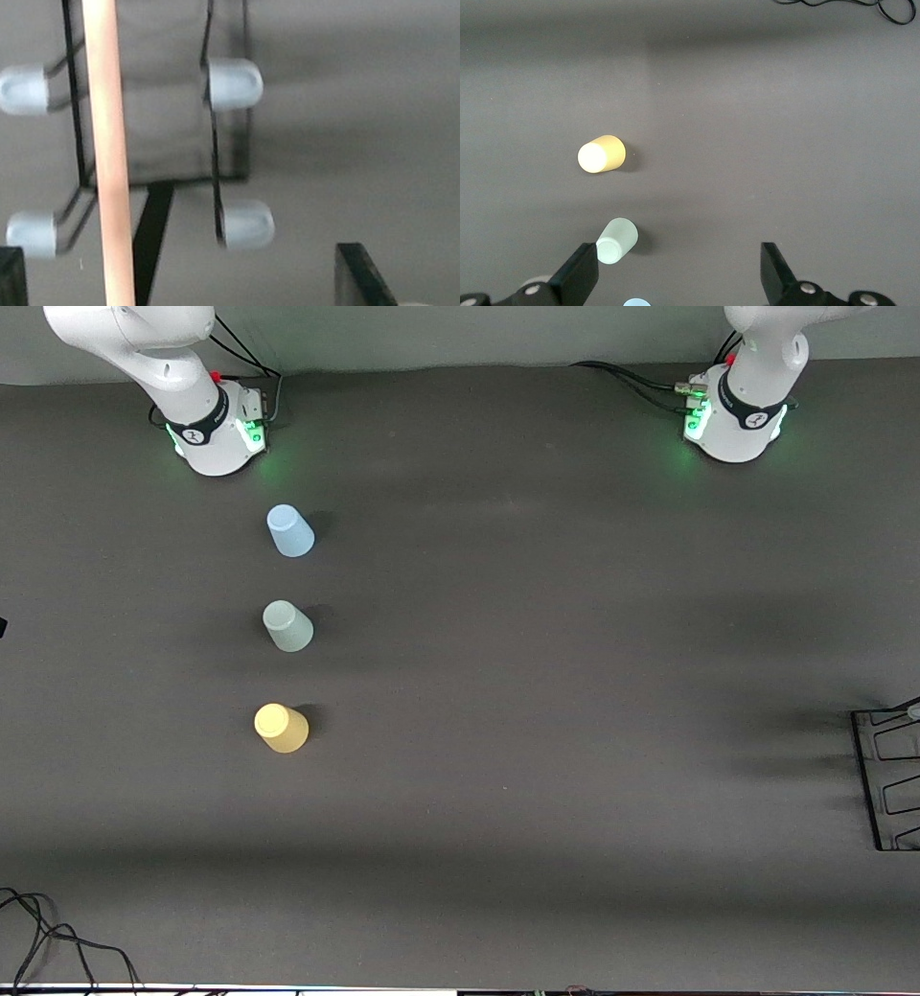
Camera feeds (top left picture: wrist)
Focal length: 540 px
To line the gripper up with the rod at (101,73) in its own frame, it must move 5.8 cm up.
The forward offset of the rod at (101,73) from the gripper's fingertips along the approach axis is 6.5 cm.
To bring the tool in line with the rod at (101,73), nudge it left.
